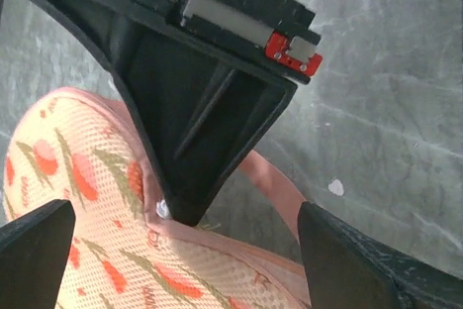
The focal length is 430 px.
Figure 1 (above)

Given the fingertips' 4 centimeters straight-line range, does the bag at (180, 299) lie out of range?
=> yes
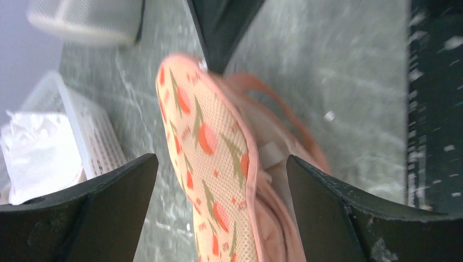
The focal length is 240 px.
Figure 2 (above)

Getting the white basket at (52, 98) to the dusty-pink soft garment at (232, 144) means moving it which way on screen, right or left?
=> right
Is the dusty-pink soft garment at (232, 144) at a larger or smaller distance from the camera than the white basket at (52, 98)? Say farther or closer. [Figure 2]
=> closer
